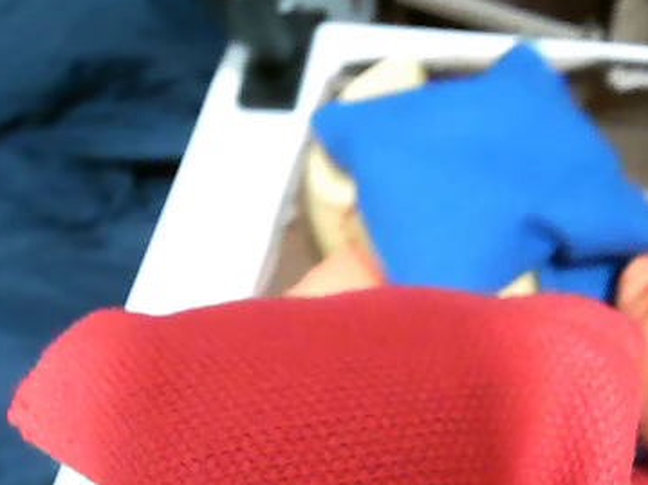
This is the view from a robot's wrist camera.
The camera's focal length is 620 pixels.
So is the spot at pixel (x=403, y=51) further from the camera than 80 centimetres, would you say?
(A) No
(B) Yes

(A)

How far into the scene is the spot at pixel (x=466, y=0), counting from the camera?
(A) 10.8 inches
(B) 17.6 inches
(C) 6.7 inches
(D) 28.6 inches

(D)

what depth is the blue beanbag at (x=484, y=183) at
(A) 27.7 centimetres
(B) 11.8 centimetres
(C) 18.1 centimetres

(C)

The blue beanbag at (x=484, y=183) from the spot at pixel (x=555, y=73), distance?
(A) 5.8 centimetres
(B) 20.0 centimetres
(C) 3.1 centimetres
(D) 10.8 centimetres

(A)

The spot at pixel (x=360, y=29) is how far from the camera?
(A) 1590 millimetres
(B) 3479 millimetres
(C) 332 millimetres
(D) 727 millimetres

(C)

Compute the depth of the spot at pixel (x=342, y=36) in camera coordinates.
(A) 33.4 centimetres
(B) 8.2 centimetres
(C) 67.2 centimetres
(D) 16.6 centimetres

(A)

